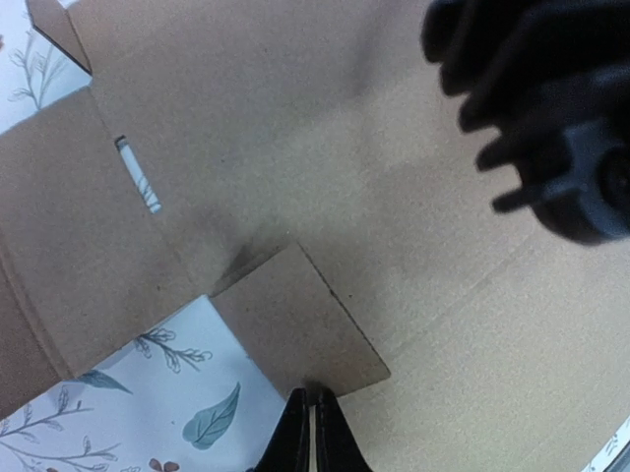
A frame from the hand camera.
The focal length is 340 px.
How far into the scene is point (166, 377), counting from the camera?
about 9.9 centimetres
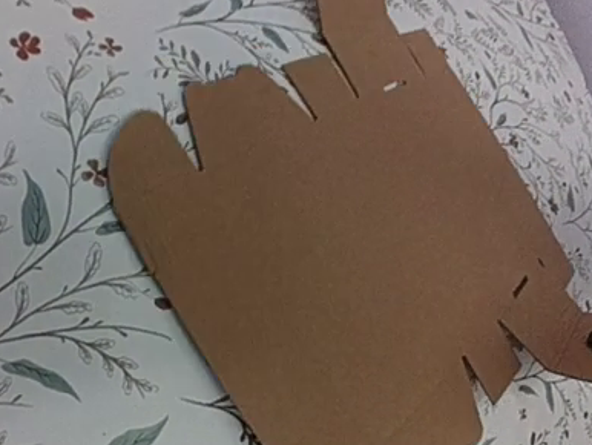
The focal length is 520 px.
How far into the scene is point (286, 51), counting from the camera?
about 32.9 centimetres
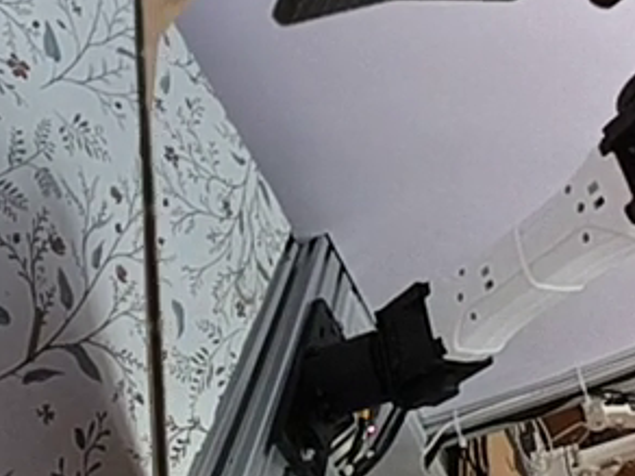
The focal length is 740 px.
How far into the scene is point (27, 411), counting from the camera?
about 32.6 centimetres
